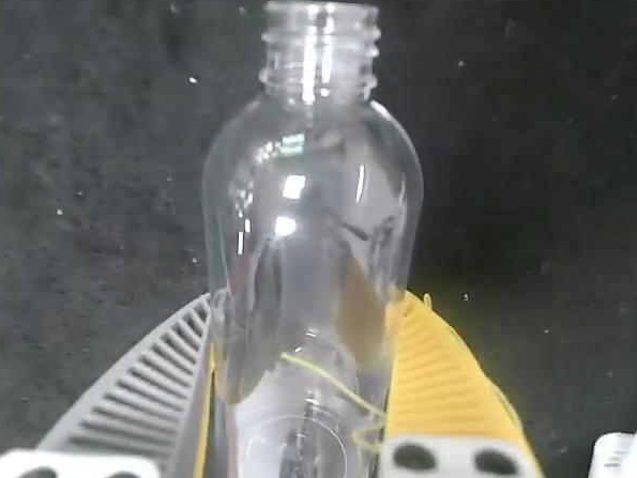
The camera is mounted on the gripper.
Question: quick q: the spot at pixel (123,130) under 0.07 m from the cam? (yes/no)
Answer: No.

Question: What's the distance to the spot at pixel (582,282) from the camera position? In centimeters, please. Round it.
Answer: Roughly 14 cm from the viewpoint.

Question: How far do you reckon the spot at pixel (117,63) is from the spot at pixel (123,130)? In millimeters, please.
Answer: The distance is about 16 mm.

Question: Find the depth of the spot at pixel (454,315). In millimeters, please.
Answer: Its depth is about 142 mm.

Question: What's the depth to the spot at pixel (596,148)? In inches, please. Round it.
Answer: 5 in.

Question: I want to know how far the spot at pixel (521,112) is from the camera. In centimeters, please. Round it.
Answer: Around 12 cm.

